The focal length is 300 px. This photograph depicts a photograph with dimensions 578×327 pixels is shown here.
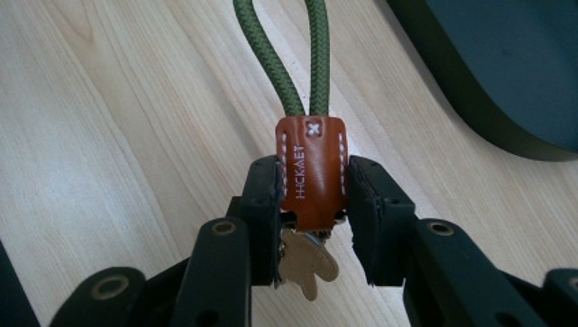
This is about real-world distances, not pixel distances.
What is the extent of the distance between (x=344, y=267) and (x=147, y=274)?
4.51 inches

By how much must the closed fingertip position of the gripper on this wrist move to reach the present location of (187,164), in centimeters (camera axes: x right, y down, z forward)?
(-7.0, -0.6, 6.8)

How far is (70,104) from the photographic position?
18.3 cm

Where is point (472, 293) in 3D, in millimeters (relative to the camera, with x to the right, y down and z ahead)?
(31, 22, 50)

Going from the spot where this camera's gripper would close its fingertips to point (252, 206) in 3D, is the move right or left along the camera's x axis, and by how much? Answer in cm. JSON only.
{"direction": "left", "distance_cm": 1.7}

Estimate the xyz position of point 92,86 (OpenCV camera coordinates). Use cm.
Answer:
(-12.4, -4.8, 18.5)

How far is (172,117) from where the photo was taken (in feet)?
0.602

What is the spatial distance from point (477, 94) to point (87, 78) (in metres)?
0.234

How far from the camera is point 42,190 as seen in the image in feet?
0.578

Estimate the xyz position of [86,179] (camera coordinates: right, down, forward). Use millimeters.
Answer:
(-122, 10, 178)

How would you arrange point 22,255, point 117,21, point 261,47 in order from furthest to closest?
point 117,21, point 22,255, point 261,47

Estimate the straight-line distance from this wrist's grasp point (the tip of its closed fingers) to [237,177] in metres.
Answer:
0.078

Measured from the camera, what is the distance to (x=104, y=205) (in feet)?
0.577

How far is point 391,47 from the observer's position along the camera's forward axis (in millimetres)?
193

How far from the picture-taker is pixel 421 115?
187mm

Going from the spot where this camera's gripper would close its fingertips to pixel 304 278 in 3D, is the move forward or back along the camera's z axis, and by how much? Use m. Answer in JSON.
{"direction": "forward", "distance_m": 0.050}

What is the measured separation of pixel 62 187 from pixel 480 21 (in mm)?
286

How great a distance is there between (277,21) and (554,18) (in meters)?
0.184

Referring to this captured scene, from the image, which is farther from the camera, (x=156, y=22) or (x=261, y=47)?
(x=156, y=22)

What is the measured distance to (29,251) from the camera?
17.2cm

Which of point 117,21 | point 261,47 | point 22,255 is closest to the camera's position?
point 261,47

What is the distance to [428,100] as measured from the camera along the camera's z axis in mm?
189

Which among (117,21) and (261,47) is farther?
(117,21)

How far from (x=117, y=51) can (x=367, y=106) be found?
0.535 feet

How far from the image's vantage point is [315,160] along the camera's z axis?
90 millimetres

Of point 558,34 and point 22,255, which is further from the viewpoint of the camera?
point 558,34
